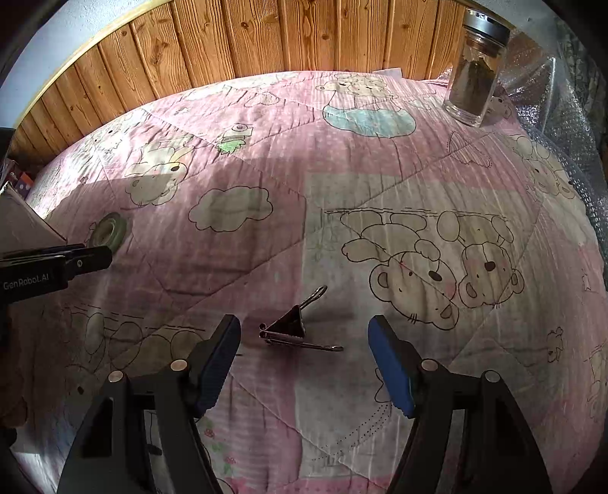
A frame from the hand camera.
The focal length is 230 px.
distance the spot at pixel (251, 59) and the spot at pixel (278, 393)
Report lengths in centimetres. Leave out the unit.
47.0
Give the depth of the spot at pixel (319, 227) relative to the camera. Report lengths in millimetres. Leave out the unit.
156
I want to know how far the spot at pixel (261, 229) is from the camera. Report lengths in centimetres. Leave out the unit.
15.7
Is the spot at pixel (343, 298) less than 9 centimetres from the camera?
no
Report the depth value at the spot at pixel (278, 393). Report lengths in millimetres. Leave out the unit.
109
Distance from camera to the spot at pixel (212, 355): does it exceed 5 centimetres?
yes
